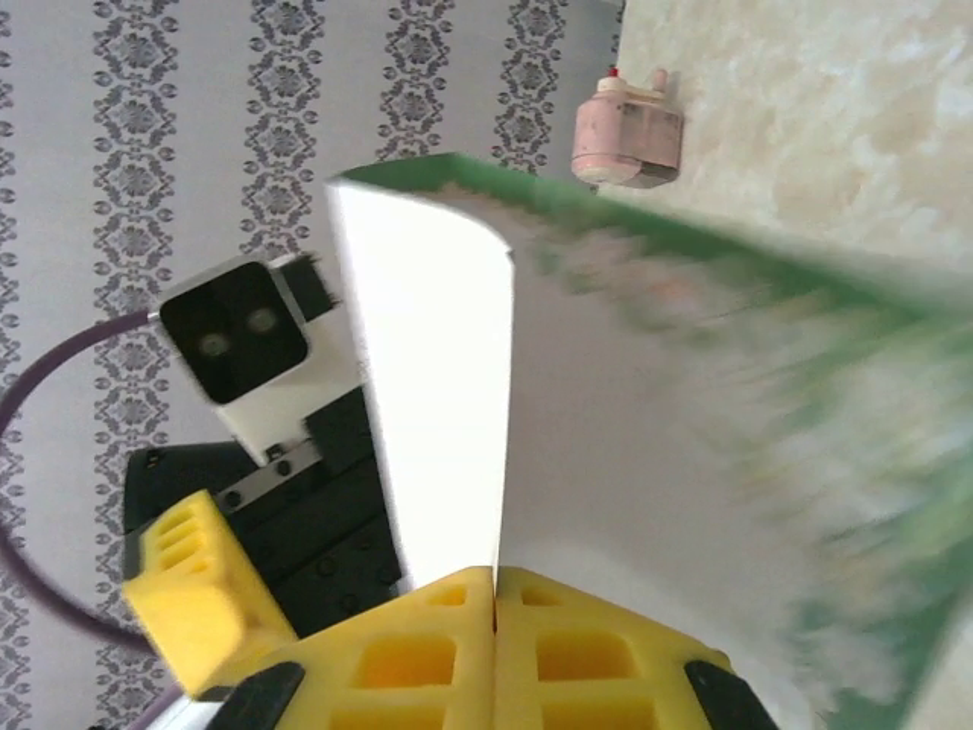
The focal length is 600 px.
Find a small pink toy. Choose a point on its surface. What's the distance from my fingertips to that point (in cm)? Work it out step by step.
Where the fingertips would meet: pixel (490, 597), depth ~ 9.3 cm
Small pink toy: pixel (627, 133), depth ~ 50.3 cm
Forward = object depth - fingertip depth = 50.3 - 9.3 = 41.0 cm
Right of the fingertips ~ 11.8 cm
Down from the fingertips ~ -23.7 cm
Straight-line distance = sqrt(forward**2 + right**2 + down**2) = sqrt(41.0**2 + 11.8**2 + (-23.7)**2) = 48.8 cm
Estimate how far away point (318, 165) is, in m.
0.64
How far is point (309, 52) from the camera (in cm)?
61.5
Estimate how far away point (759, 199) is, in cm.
43.6
